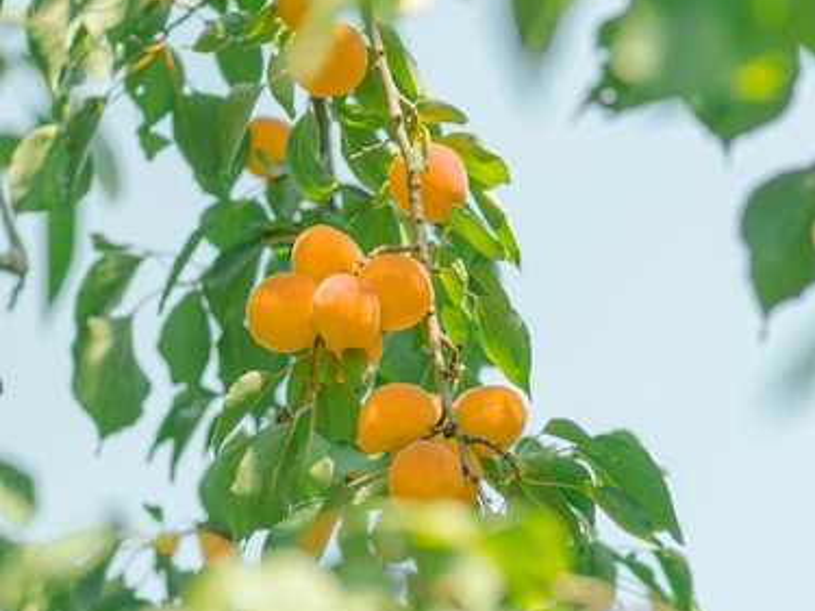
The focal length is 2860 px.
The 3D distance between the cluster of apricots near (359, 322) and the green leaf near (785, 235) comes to 0.48 m.
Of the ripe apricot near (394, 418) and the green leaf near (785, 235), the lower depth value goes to the green leaf.
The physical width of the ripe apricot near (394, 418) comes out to 0.04 m.
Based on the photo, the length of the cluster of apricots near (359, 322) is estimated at 0.18 m.
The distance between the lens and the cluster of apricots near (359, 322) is 1.71 m.
